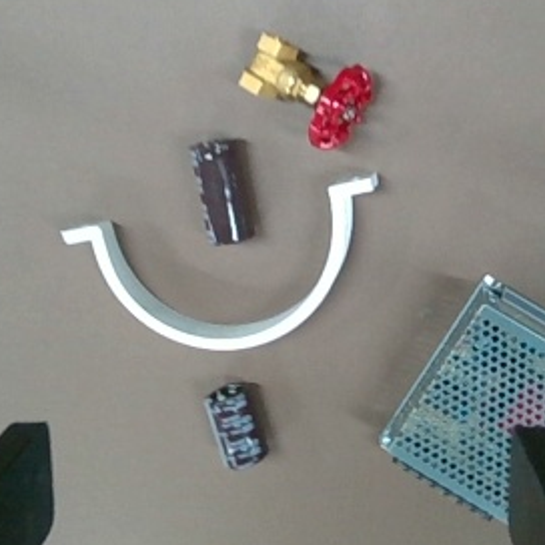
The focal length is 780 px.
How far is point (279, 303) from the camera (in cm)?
49.3
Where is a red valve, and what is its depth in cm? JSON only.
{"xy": [313, 93], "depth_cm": 44.0}
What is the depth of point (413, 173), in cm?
46.5
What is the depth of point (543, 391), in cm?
43.9
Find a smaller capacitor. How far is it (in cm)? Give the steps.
Position in the image: (237, 423)
Opposite edges: (222, 387), (249, 465)
Apparent size = √((249 − 222)² + (465 − 387)²) = 83 px
Real size ≈ 5.1 cm
Depth = focal length × real size / apparent size = 780 × 5.1 / 83 = 47.9 cm
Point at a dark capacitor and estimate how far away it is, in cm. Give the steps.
Position in the image: (223, 191)
Opposite edges: (216, 139), (233, 243)
Apparent size = √((233 − 216)² + (243 − 139)²) = 105 px
Real size ≈ 6.3 cm
Depth = focal length × real size / apparent size = 780 × 6.3 / 105 = 46.8 cm
